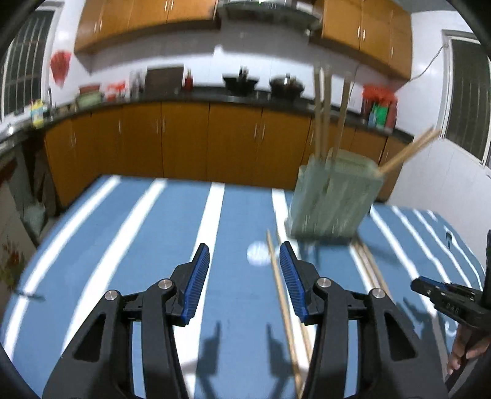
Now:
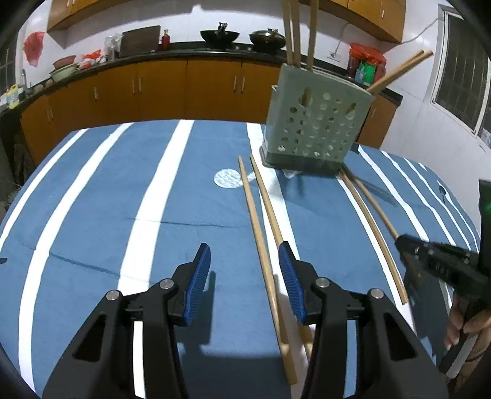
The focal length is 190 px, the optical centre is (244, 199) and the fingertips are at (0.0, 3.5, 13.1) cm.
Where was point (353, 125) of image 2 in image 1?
[366, 201]
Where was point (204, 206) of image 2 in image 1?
[240, 280]
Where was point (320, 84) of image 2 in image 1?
[340, 178]
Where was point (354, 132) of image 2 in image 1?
[366, 206]
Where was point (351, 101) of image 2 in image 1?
[365, 183]
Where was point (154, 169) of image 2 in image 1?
[194, 238]
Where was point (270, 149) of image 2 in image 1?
[294, 229]
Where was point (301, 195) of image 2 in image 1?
[318, 267]
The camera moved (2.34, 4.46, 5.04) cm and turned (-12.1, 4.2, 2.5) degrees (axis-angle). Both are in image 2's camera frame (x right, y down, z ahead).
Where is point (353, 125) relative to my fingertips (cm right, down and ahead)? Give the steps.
Match in image 1: (366, 201)
Lens distortion: too large to triangulate
Estimated depth ≈ 21.8 cm
Right of the camera ≈ 15.2 cm
Down from the camera ≈ -10.3 cm
Offset = (right, down, depth) - fingertips = (15.2, -10.3, 21.8) - (0.0, 3.5, 13.1) = (15.2, -13.8, 8.7) cm
If I closed now, would that point be between the fingertips? no
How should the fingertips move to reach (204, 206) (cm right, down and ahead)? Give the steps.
Match in image 1: (240, 280)
Lens distortion: too large to triangulate
Estimated depth ≈ 19.5 cm
Right of the camera = (x - centre x) × depth / focal length = (204 - 244) × 19.5 / 190 = -4.1 cm
Down from the camera = (y - centre y) × depth / focal length = (206 - 199) × 19.5 / 190 = 0.7 cm
Offset = (right, down, depth) - fingertips = (-4.1, 0.7, 19.5) - (0.0, 3.5, 13.1) = (-4.1, -2.8, 6.4) cm
If I closed now, would that point be between the fingertips? no
